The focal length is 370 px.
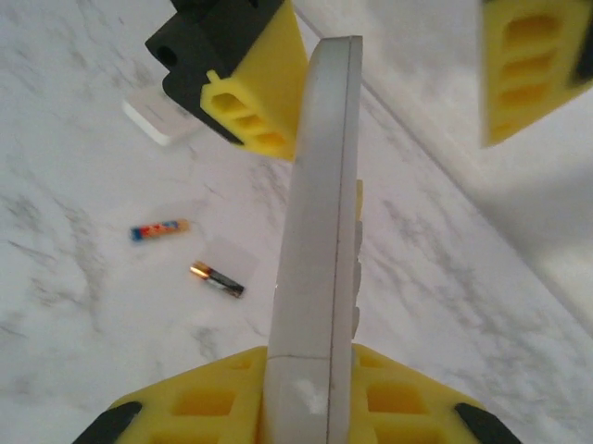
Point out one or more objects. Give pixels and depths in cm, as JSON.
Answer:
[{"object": "coloured wrapper", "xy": [159, 230], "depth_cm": 27.2}, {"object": "remote control", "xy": [315, 203], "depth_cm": 7.6}, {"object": "marble table", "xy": [75, 333], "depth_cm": 22.0}]

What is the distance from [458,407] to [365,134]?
47.0 centimetres

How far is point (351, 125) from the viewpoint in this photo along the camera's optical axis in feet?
0.279

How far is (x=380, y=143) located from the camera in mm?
507

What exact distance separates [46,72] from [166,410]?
351mm

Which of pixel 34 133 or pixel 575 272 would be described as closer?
pixel 34 133

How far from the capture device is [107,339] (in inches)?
8.89

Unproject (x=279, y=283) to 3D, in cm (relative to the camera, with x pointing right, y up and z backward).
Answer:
(-0.3, -1.1, -7.0)

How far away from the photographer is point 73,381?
0.678 feet

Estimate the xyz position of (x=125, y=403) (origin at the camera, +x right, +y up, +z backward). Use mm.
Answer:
(-30, -31, -63)

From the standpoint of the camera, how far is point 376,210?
424mm

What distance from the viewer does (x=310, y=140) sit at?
0.276 feet

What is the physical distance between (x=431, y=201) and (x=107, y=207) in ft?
1.289

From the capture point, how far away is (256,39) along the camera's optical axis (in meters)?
0.115

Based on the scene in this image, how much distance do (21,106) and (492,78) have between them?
0.328 metres

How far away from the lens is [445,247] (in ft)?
1.478

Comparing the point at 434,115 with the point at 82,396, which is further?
the point at 434,115

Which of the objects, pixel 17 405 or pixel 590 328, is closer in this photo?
pixel 17 405
